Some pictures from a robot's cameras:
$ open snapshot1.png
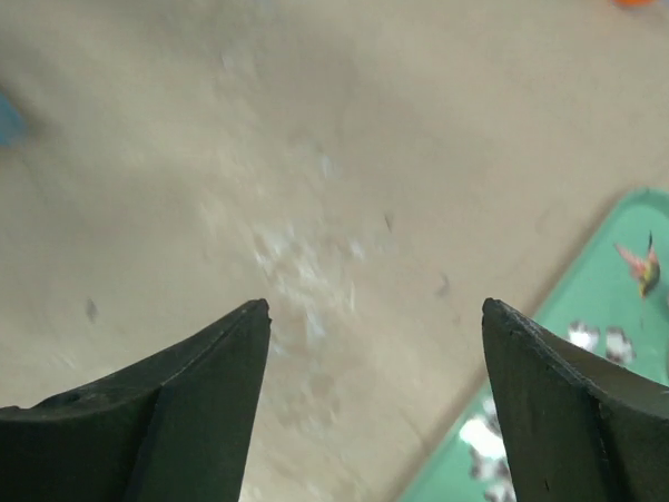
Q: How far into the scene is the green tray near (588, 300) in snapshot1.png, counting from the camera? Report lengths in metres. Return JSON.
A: {"answer_m": 0.392}
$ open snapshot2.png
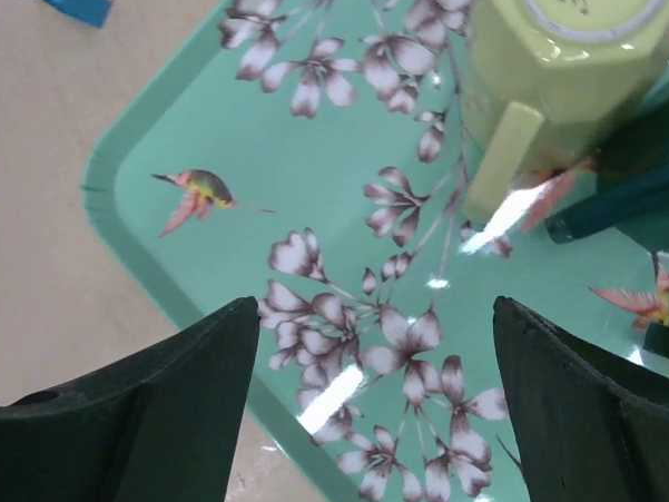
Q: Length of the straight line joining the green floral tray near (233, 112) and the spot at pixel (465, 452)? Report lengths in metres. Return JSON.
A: {"answer_m": 0.239}
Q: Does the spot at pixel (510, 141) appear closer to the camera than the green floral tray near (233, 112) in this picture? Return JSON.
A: {"answer": true}
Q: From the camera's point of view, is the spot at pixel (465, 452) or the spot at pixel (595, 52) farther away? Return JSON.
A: {"answer": "spot at pixel (465, 452)"}
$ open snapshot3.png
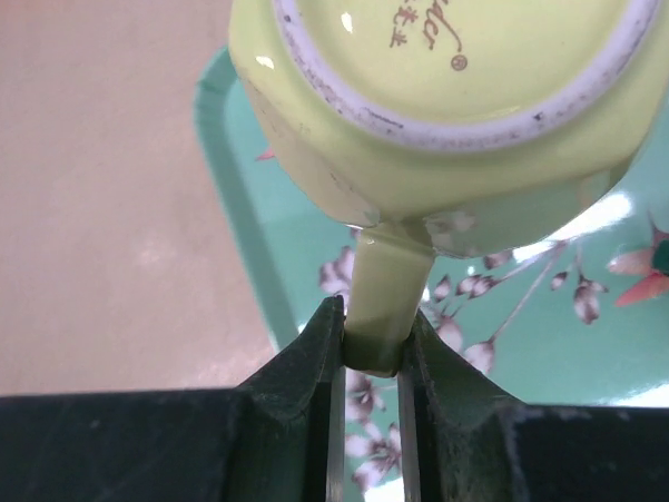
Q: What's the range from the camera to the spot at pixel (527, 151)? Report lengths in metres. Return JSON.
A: {"answer_m": 0.068}
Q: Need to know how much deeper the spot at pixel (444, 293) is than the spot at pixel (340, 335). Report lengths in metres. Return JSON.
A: {"answer_m": 0.148}
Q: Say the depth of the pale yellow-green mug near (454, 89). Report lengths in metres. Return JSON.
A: {"answer_m": 0.069}
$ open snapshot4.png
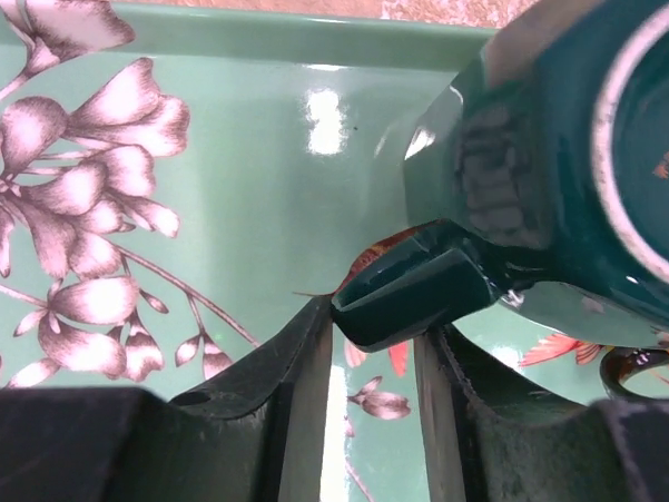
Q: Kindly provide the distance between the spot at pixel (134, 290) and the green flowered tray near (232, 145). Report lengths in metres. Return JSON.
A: {"answer_m": 0.065}
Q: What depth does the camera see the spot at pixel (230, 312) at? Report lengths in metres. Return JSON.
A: {"answer_m": 0.187}
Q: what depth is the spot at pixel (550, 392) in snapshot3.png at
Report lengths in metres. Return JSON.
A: {"answer_m": 0.244}
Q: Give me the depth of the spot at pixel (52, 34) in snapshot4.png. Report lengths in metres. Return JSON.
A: {"answer_m": 0.168}
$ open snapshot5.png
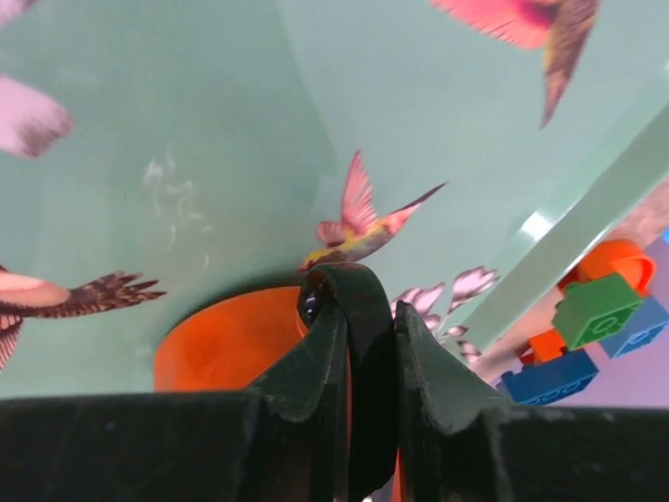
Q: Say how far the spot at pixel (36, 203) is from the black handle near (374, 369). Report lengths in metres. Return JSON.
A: {"answer_m": 0.091}
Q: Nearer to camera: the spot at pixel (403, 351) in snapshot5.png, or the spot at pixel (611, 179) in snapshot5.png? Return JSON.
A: {"answer": "spot at pixel (403, 351) in snapshot5.png"}
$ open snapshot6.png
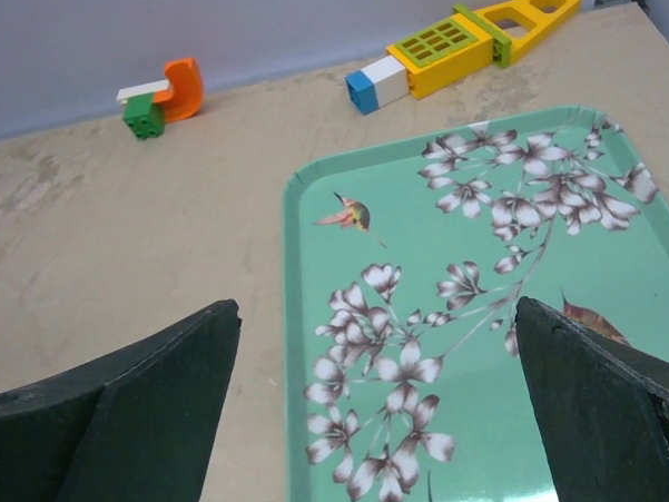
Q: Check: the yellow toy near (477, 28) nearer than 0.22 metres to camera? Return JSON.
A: {"answer": false}
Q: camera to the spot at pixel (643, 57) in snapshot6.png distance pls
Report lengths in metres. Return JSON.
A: {"answer_m": 0.463}
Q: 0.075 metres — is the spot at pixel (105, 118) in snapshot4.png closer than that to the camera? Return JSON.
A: {"answer": false}
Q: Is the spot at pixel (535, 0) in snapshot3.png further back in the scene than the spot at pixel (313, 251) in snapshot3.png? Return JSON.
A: {"answer": false}
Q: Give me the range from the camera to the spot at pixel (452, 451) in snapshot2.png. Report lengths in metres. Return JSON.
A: {"answer_m": 0.259}
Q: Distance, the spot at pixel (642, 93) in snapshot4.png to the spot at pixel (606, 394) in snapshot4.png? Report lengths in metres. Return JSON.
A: {"answer_m": 0.167}
